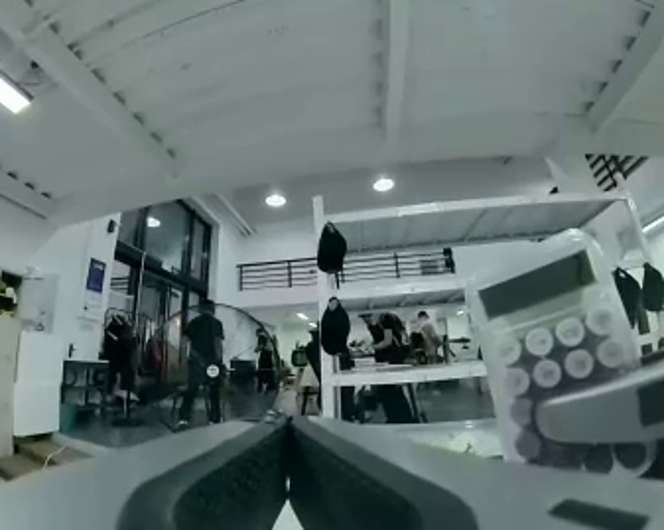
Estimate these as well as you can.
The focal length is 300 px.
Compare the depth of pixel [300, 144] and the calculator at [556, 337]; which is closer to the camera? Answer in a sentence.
Out of pixel [300, 144] and the calculator at [556, 337], closest to the camera is the calculator at [556, 337].
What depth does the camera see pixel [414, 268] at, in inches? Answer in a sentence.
The range from the camera to pixel [414, 268] is 328.7 inches.
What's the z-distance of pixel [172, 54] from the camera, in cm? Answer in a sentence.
The estimated depth of pixel [172, 54] from the camera is 147.9 centimeters.
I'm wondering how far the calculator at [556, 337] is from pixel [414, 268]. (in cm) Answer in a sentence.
The Euclidean distance from pixel [414, 268] to the calculator at [556, 337] measures 847.7 centimeters.
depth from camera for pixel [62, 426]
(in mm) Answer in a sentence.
The estimated depth of pixel [62, 426] from the camera is 2057 millimeters.
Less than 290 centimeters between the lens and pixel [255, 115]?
Yes
